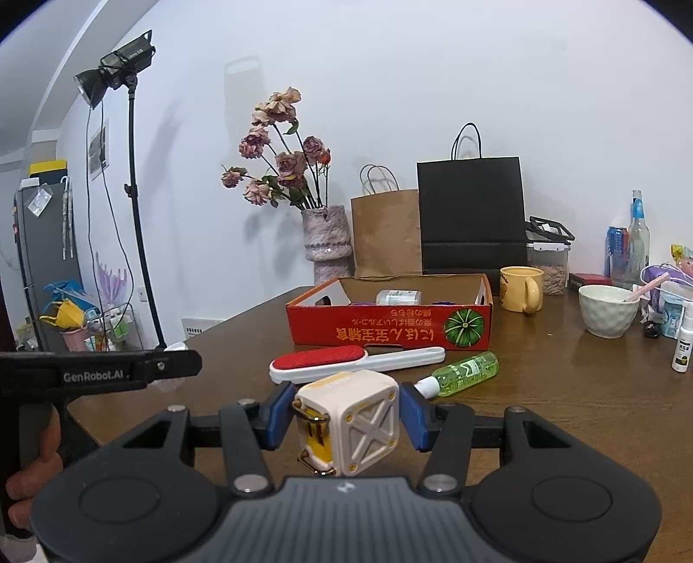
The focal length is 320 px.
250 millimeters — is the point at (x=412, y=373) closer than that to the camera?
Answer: no
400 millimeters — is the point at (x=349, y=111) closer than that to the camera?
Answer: no
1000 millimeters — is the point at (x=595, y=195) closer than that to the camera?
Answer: yes
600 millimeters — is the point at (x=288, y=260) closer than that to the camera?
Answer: no
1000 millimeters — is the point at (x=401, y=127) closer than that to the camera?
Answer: yes
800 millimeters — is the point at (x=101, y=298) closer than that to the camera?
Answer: no
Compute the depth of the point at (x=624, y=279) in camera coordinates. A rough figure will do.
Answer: about 531 millimeters
